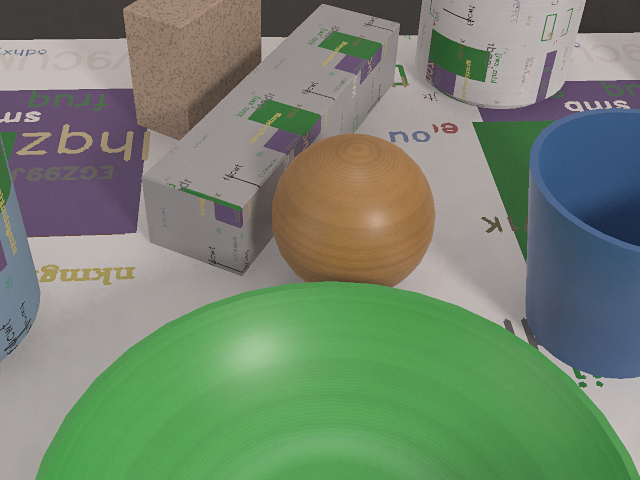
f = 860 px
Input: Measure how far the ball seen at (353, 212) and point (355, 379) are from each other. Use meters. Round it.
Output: 0.06 m
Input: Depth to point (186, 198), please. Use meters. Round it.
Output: 0.36 m
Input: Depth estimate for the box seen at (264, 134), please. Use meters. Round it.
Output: 0.38 m
